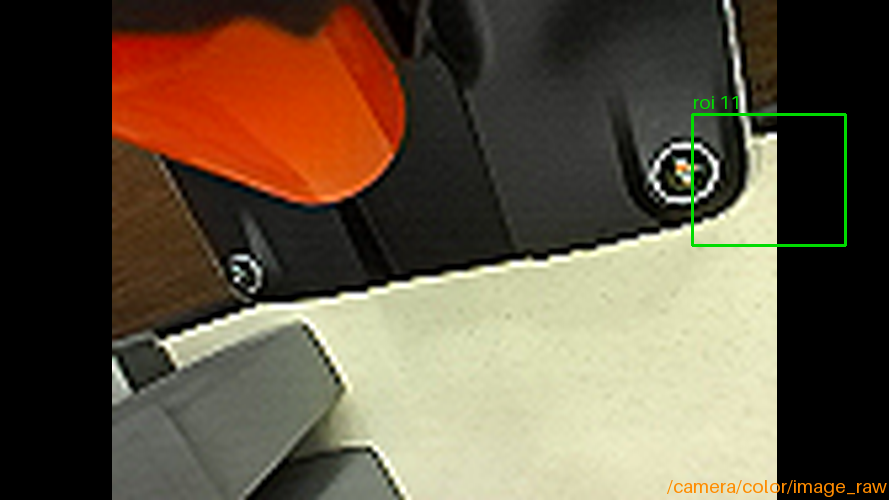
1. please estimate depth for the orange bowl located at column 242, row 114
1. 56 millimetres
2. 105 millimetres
2. 105 millimetres
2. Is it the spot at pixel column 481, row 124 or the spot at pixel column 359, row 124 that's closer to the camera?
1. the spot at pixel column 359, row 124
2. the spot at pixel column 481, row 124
1. the spot at pixel column 359, row 124
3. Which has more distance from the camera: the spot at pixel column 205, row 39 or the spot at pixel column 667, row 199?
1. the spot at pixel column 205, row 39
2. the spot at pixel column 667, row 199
2. the spot at pixel column 667, row 199
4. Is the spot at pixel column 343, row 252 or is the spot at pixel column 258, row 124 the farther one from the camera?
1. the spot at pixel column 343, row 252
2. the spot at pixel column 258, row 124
1. the spot at pixel column 343, row 252
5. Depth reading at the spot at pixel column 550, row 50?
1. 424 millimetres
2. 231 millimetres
1. 424 millimetres
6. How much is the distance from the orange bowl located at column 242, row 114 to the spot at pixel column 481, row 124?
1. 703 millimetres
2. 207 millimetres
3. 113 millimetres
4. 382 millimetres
4. 382 millimetres
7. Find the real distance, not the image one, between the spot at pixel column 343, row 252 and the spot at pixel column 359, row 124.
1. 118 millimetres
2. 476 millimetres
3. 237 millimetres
2. 476 millimetres
